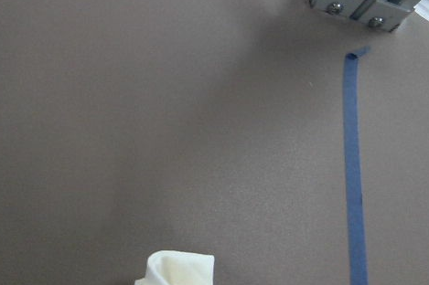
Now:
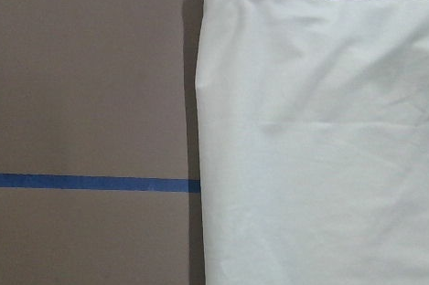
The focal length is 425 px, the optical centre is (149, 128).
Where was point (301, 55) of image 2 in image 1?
out of view
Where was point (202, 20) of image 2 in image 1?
out of view
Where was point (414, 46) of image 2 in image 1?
out of view
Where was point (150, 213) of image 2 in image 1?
out of view
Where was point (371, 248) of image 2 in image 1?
out of view
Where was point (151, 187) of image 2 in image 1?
out of view
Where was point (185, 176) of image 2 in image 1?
out of view
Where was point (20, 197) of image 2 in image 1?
out of view
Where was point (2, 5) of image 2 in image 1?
out of view
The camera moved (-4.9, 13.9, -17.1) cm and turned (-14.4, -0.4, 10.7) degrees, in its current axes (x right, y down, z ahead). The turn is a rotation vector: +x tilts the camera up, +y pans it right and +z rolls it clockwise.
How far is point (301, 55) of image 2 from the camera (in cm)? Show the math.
Match in image 1: out of view, so can't triangulate
Estimated depth ≈ 37.3 cm
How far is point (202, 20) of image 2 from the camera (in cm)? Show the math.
Match in image 1: out of view, so can't triangulate
Estimated depth ≈ 36.0 cm
